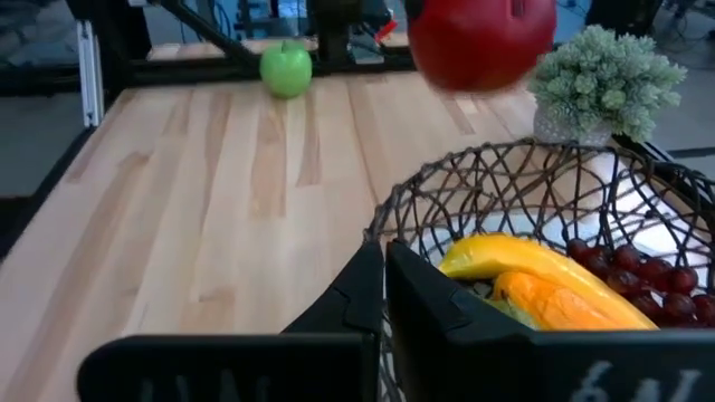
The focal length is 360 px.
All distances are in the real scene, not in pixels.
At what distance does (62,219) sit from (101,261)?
91mm

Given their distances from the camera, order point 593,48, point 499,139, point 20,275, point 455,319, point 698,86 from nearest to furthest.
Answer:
point 455,319 < point 20,275 < point 593,48 < point 499,139 < point 698,86

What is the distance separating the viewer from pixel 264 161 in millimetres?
466

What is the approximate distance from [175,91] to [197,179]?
252 mm

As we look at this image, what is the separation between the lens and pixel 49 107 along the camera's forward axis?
56.5 centimetres

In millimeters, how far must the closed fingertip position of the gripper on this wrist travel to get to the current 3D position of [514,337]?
72

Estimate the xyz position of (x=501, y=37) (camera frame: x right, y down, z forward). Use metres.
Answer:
(0.074, -0.081, 0.182)

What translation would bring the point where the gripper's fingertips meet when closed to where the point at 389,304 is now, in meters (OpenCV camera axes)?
(-0.002, 0.009, -0.016)

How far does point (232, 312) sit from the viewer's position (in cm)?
31.3

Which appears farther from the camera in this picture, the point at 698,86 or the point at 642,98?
the point at 698,86

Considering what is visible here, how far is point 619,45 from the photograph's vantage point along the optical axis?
382mm

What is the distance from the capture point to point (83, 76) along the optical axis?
0.53 metres

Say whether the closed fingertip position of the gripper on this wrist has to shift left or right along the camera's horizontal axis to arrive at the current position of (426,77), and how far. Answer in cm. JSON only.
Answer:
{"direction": "right", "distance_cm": 3.1}

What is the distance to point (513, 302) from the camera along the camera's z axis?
0.26 m

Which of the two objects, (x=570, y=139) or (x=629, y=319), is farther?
(x=570, y=139)

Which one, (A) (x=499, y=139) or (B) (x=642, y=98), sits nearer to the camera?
(B) (x=642, y=98)

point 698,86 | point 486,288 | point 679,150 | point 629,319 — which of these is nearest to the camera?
point 629,319

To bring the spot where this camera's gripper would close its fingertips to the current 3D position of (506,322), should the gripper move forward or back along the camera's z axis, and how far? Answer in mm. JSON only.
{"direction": "back", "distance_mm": 49}

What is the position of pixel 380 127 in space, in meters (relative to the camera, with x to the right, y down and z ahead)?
(0.037, -0.100, 0.520)

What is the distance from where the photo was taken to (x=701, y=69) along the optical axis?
252.9cm

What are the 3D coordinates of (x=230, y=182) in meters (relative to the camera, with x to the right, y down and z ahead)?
(-0.149, -0.018, 0.435)

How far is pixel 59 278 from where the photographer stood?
0.34 m

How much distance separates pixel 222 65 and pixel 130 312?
1.520 feet

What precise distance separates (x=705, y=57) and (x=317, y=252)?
3630 millimetres

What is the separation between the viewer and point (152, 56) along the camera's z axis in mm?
688

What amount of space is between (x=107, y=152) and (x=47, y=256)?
17.4cm

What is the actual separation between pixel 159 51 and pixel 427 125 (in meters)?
0.56
